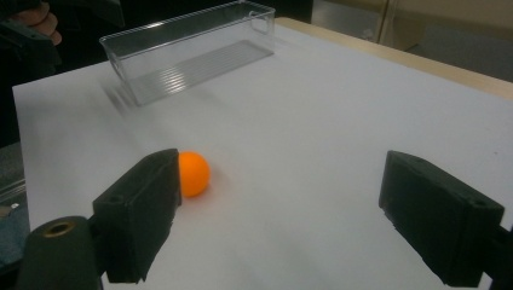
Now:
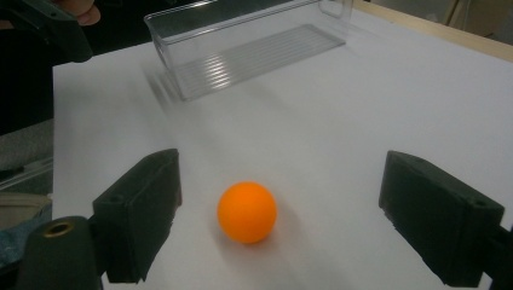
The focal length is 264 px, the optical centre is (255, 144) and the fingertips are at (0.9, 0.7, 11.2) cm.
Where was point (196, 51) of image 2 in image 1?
[147, 65]
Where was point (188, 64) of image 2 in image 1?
[141, 77]
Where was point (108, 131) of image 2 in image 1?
[72, 135]
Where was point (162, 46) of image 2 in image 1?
[117, 62]
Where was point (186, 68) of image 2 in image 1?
[140, 80]
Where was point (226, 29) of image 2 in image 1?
[171, 46]
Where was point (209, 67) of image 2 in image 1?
[160, 78]
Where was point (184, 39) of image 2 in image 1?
[135, 55]
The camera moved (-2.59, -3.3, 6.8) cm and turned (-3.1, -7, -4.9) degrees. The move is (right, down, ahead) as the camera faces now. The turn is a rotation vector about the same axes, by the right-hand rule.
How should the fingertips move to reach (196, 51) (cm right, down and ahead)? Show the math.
Same point in image 1: (147, 65)
Lens distortion: small
With the camera's turn undone = (147, 65) rotated by (3.1, 7, 4.9) degrees = (189, 45)
Parallax in x = 189 - 196 = -7 px, too small to triangulate
Depth ~ 28.3 cm
Right of the camera ~ -6.4 cm
Down from the camera ~ -10.1 cm
From the fingertips = (right, down, depth) - fingertips = (-6.4, -10.1, 28.3) - (0.9, 0.7, 11.2) = (-7.3, -10.8, 17.1) cm
Would the fingertips close on that exact spot? no
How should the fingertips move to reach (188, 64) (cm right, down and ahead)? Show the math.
Same point in image 1: (141, 77)
Lens distortion: small
With the camera's turn undone = (141, 77) rotated by (3.1, 7, 4.9) degrees = (182, 57)
Parallax in y = 57 - 64 = -7 px, too small to triangulate
Depth ~ 28.7 cm
Right of the camera ~ -7.4 cm
Down from the camera ~ -8.8 cm
From the fingertips = (right, down, depth) - fingertips = (-7.4, -8.8, 28.7) - (0.9, 0.7, 11.2) = (-8.3, -9.5, 17.5) cm
Would the fingertips close on that exact spot? no
